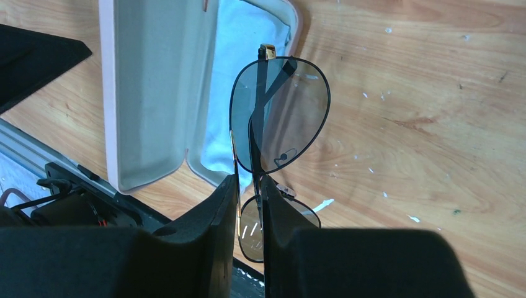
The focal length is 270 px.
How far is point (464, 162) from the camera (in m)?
0.164
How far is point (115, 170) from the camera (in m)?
0.194
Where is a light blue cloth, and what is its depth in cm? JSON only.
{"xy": [249, 27], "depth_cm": 18.6}
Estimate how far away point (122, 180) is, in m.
0.206
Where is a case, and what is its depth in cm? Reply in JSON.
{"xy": [156, 88], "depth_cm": 20.2}
